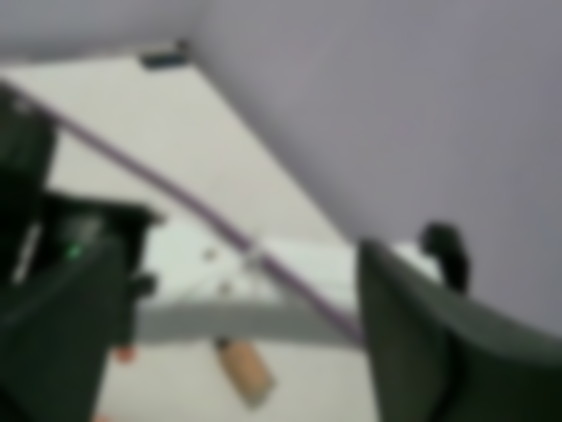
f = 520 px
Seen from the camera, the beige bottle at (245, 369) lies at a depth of 592 mm.
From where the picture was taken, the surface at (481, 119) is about 751 mm away.
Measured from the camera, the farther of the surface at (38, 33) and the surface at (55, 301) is the surface at (38, 33).
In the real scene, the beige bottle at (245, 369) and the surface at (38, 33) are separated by 569 mm, point to point.
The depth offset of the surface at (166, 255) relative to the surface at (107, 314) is 152 mm.
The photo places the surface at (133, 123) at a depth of 776 mm.
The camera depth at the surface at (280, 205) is 847 mm.
